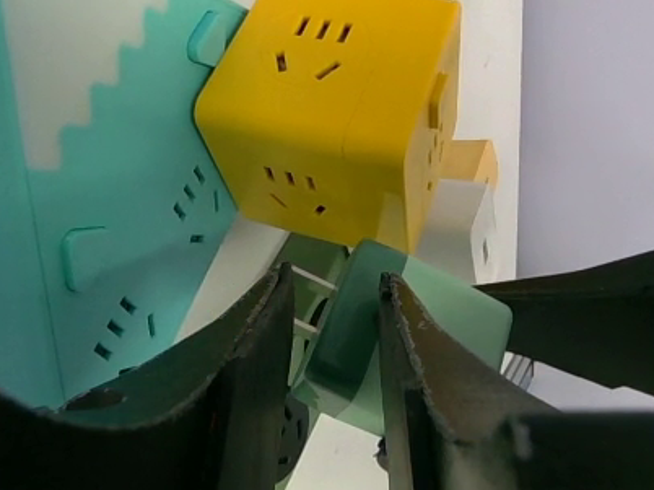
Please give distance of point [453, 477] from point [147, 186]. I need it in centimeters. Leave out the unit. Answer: 13.0
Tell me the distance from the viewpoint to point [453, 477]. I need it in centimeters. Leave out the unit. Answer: 4.8
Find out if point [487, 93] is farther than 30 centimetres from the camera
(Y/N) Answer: Y
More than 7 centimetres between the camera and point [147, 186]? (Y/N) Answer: Y
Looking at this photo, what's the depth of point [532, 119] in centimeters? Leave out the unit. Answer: 71.7
